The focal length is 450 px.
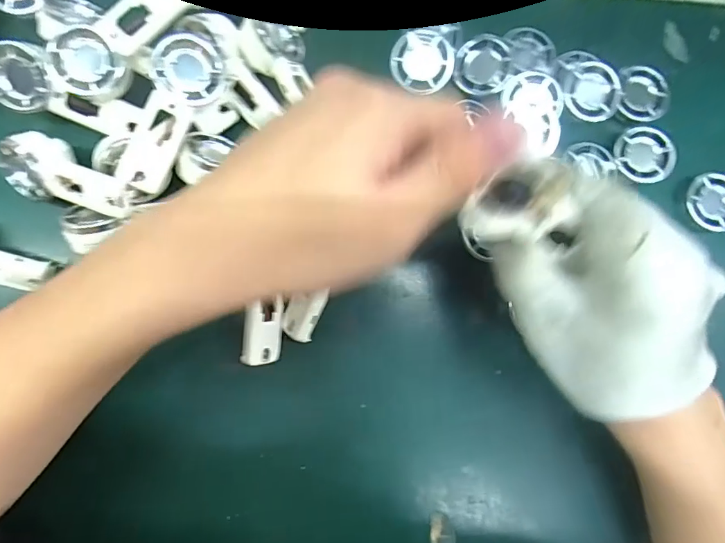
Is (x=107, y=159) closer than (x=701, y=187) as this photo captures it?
Yes

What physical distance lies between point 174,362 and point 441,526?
0.205 meters

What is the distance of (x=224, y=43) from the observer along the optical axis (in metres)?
0.275

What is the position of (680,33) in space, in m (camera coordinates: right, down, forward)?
(0.230, -0.172, 0.326)

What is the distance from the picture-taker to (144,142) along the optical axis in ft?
0.845

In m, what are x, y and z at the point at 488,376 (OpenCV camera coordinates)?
(0.086, 0.072, 0.309)

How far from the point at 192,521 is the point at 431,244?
0.245 metres

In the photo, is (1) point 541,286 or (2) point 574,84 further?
(2) point 574,84

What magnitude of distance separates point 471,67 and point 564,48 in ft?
0.224

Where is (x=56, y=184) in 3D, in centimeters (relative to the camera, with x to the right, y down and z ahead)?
(-17.9, -5.1, 26.5)

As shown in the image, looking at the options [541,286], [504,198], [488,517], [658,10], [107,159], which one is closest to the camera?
[504,198]

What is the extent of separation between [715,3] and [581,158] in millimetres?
165

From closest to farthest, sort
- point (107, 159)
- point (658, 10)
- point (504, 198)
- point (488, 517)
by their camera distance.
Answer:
1. point (504, 198)
2. point (107, 159)
3. point (488, 517)
4. point (658, 10)

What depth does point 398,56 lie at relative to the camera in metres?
0.301

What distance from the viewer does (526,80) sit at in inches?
11.82

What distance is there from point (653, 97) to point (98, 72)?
14.16 inches

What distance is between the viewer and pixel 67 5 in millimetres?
278

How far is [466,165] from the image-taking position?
151 mm

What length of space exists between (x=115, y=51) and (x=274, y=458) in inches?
10.96

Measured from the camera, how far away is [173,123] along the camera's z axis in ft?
0.861

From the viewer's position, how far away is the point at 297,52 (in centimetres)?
29.5

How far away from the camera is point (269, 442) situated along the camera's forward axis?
0.322 m

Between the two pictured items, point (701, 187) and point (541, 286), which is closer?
point (541, 286)
